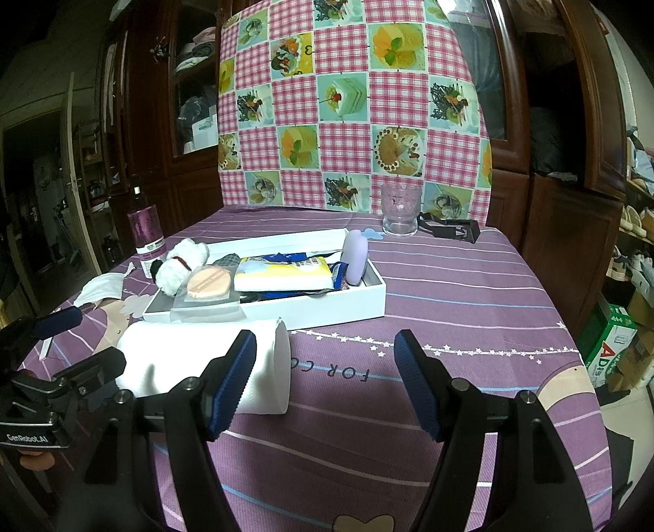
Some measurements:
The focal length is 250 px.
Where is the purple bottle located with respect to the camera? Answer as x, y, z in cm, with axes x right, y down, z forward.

(-29.3, -8.3, 32.6)

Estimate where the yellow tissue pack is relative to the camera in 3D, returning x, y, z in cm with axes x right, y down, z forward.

(-6.6, 0.4, 24.3)

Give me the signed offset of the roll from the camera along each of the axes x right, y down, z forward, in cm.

(-11.6, 6.0, 14.6)

